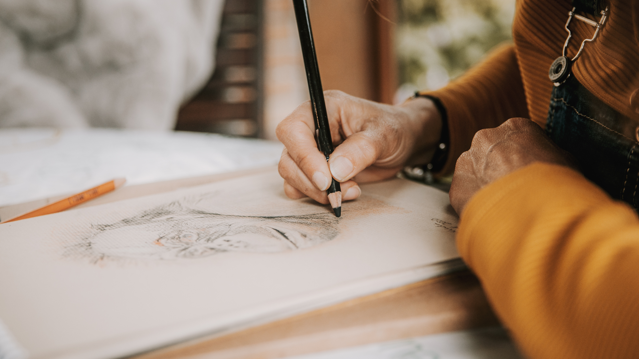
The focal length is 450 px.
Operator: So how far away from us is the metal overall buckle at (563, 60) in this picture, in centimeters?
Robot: 26.9 centimeters.
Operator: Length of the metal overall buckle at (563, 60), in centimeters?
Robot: 5.5 centimeters.
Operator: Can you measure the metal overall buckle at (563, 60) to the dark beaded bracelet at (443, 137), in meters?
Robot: 0.127 meters.
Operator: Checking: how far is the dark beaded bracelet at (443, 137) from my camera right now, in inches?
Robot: 15.1 inches.
